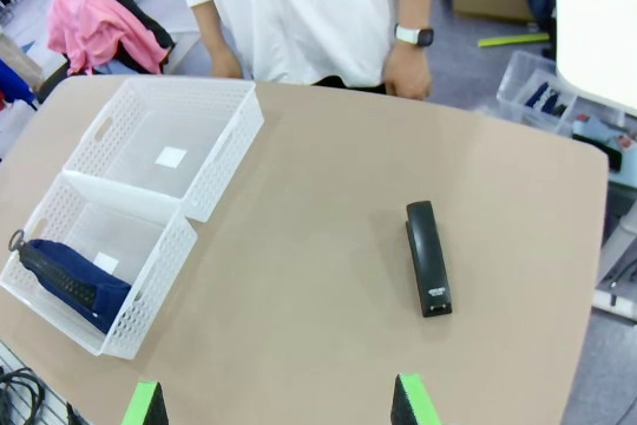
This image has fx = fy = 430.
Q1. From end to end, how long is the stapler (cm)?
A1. ~12.1 cm

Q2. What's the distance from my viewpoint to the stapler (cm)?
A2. ~42.1 cm

